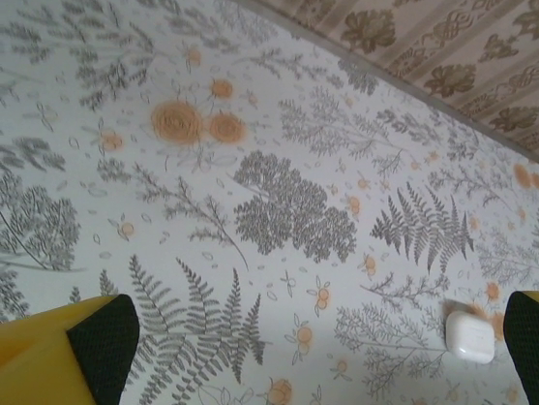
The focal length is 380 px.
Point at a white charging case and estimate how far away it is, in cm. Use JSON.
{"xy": [469, 334], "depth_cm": 36.7}
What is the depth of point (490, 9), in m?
0.41
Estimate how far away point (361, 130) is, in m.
0.41
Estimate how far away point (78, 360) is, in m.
0.07
